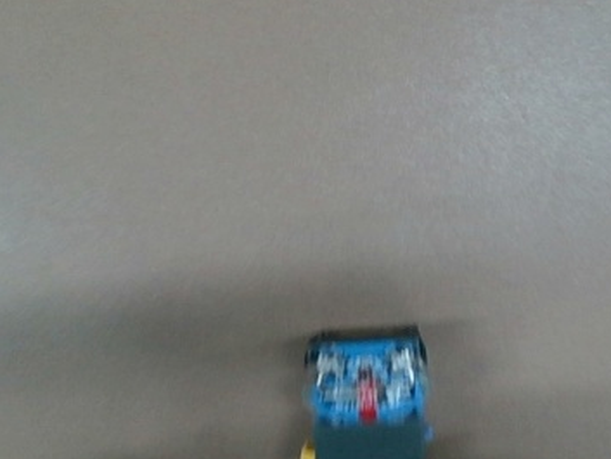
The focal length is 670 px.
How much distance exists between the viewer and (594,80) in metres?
0.204

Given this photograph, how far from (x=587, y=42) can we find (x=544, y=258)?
70mm

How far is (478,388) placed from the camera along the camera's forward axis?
8.40 inches

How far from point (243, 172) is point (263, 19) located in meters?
0.049

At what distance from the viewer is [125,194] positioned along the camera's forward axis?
0.230 m

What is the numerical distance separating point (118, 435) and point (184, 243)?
2.73 inches

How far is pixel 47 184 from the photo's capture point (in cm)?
23.4

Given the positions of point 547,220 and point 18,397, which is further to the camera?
point 18,397

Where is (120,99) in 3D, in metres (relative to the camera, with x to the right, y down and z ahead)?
(-0.060, -0.042, 0.229)

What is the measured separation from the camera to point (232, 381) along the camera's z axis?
0.741 feet

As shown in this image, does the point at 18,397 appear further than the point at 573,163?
Yes

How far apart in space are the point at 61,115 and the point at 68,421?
103 mm

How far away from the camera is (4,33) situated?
0.769 feet

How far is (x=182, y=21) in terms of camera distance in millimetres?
225

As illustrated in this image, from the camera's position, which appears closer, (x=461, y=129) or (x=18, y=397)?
(x=461, y=129)

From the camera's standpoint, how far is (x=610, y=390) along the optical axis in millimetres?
206

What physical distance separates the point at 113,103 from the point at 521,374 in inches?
6.32

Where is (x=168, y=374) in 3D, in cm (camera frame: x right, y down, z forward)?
(-4.5, 4.9, 22.9)

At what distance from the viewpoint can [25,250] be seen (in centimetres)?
23.6

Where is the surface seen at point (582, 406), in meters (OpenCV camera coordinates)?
(0.090, 0.058, 0.207)

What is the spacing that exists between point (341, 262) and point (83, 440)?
0.107 m
